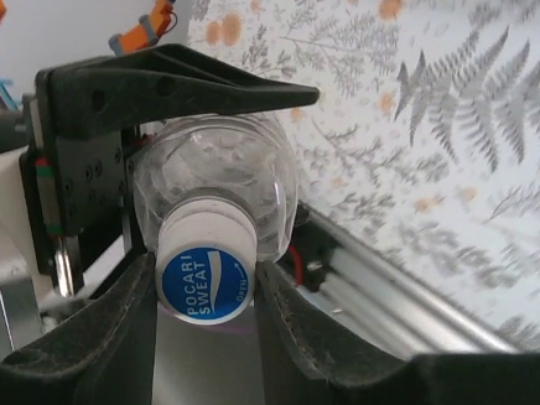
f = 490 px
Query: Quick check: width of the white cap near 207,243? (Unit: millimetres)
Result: about 28 mm
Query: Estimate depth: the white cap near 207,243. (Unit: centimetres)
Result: about 13.5 cm
